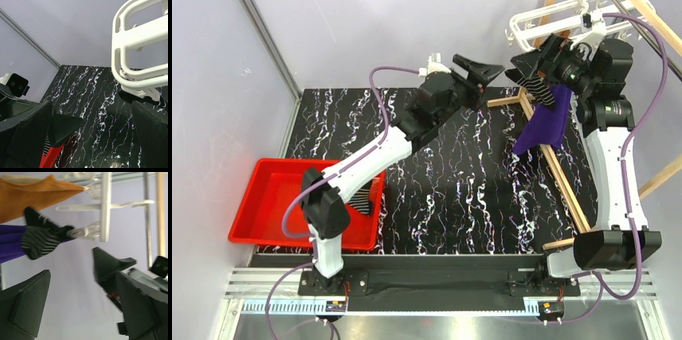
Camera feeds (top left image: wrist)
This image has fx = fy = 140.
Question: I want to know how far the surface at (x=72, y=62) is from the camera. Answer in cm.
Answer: 94.4

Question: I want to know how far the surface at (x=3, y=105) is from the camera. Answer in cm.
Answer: 21.1

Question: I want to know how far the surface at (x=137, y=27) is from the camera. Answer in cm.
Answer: 15.9

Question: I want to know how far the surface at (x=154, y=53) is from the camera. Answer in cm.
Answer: 53.2

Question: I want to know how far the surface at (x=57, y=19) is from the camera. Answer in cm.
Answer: 61.5

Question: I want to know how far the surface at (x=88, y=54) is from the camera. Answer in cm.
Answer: 76.3

